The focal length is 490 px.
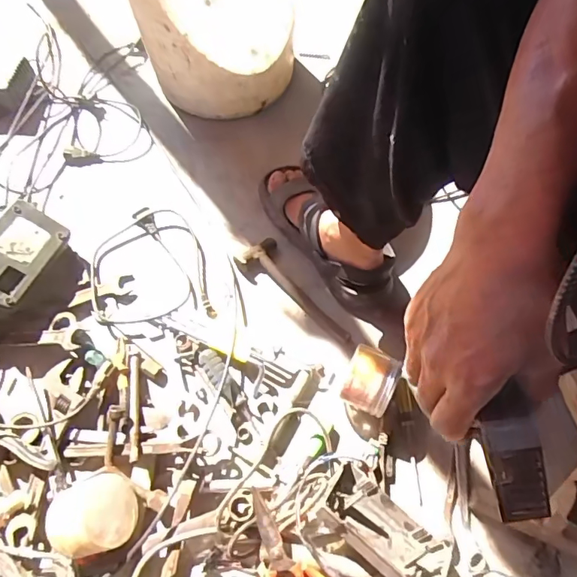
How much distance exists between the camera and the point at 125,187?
0.84 metres

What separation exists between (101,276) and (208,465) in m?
0.34

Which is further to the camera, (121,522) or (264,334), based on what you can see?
(264,334)

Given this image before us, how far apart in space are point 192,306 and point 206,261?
0.09m

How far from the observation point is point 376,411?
2.116 feet

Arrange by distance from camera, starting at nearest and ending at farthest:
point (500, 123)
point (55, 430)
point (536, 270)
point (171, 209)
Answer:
point (536, 270)
point (500, 123)
point (55, 430)
point (171, 209)

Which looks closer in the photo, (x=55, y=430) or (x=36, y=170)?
(x=55, y=430)

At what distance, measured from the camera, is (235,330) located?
2.358ft

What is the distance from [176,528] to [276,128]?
694 mm

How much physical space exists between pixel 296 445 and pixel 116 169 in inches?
22.34

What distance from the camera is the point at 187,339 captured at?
718mm

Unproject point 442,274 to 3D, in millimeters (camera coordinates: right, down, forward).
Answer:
(99, -9, 313)

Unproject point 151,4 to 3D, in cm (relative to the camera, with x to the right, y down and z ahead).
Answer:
(-19.7, -40.7, 69.9)

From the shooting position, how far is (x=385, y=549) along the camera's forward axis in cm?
59.8

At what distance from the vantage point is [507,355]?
29.0 centimetres

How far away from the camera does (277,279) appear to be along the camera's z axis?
2.507 ft

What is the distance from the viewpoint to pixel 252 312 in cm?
74.2

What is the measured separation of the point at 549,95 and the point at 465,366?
16.6 centimetres

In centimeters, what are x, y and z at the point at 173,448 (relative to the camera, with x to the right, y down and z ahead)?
(-14.5, 20.2, 61.7)

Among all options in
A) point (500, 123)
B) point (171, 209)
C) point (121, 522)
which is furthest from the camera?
point (171, 209)

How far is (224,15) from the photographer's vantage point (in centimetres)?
72.5

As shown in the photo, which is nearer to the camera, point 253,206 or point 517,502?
point 517,502

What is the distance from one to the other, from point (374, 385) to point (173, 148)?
55.3cm
